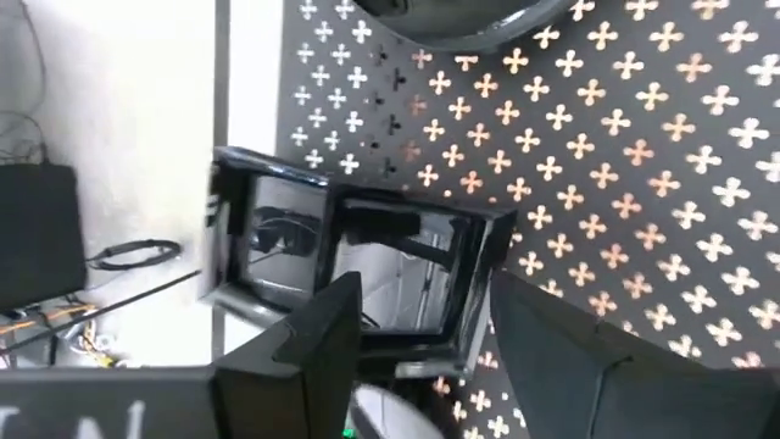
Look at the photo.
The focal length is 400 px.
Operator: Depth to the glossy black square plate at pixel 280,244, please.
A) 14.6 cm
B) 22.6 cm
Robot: A) 14.6 cm
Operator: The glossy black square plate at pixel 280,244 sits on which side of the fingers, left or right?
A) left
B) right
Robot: A) left
